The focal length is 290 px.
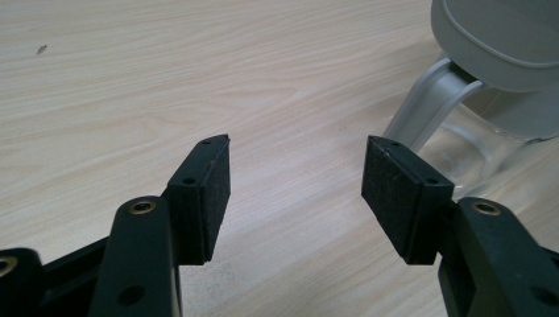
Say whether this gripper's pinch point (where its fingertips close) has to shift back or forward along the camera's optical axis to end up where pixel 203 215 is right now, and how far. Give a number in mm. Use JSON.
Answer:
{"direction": "back", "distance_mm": 35}

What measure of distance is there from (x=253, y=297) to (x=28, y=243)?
0.125m

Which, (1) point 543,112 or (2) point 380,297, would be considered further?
(2) point 380,297

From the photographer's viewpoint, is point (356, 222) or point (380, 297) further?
point (356, 222)

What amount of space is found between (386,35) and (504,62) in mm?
258

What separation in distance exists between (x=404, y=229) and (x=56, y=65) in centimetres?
30.1

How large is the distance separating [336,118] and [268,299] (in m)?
0.152

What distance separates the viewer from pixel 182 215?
7.6 centimetres

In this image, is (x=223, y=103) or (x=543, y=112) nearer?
(x=543, y=112)

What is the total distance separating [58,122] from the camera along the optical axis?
20.8cm

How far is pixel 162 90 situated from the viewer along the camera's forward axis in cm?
24.2

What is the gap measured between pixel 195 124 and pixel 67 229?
4.12 inches

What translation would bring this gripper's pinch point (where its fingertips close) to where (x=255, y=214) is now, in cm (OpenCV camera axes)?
(-2.5, 3.3, 6.7)

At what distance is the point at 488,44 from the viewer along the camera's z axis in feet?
0.394

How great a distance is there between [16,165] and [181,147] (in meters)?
0.102

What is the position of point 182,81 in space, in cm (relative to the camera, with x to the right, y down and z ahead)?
(-8.5, -6.8, 25.2)

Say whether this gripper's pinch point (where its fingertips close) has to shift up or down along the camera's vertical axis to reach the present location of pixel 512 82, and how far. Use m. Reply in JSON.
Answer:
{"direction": "up", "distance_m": 0.033}

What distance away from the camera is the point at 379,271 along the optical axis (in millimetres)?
164

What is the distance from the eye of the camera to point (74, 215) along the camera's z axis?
6.52 inches

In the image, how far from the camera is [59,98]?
8.79 inches

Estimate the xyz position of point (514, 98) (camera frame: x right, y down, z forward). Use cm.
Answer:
(10.9, -2.8, 13.1)

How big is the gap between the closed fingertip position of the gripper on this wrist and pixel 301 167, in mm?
94

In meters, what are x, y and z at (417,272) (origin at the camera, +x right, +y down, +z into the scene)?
(0.080, 0.066, 0.166)

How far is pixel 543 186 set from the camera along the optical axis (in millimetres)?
218

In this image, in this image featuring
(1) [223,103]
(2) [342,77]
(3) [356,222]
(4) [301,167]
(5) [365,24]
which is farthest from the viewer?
(5) [365,24]

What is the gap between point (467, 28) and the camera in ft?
0.415

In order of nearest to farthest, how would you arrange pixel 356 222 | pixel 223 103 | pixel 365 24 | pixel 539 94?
pixel 539 94 < pixel 356 222 < pixel 223 103 < pixel 365 24
